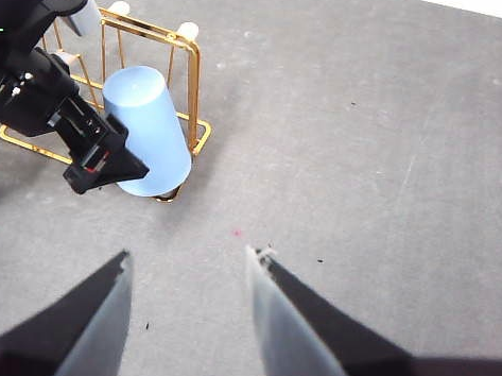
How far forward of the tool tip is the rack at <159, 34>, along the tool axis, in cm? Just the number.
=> 32.4
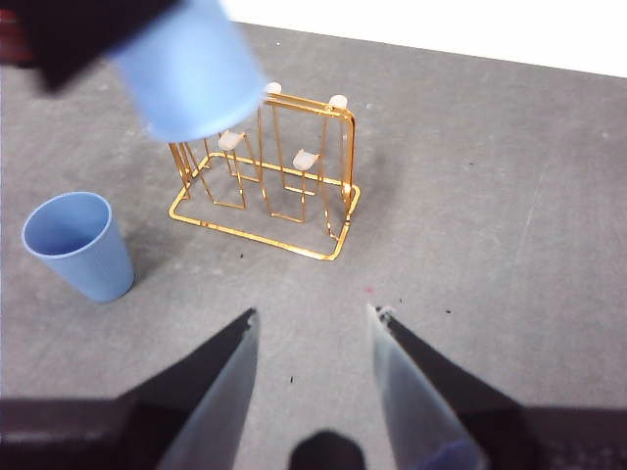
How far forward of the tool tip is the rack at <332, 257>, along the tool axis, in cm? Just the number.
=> 36.6
